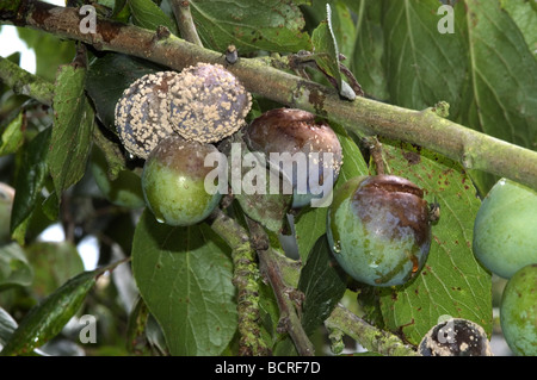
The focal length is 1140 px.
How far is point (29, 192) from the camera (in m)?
0.603
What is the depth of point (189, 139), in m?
0.414
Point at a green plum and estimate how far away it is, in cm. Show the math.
Pixel: (380, 229)
Opposite edges: (366, 176), (393, 285)
Size in pixels = √((393 − 366)² + (285 − 176)²) = 112 px
Physical size ≈ 4.0 cm
Distance = focal length × physical size ÷ size in pixels = 1140 × 4.0 ÷ 112 = 40.7 cm
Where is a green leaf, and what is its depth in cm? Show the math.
Pixel: (446, 250)
Opposite edges: (432, 153), (437, 322)
Size in pixels = √((437 − 432)² + (322 − 153)²) = 169 px
Physical size ≈ 6.9 cm
Distance = focal length × physical size ÷ size in pixels = 1140 × 6.9 ÷ 169 = 46.5 cm
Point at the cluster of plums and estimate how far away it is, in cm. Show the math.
Pixel: (218, 113)
Opposite edges: (118, 101), (429, 244)
Size in pixels = √((429 − 118)² + (244 − 101)²) = 342 px
Physical size ≈ 12.3 cm
Distance = focal length × physical size ÷ size in pixels = 1140 × 12.3 ÷ 342 = 41.0 cm
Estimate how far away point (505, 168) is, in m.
0.355
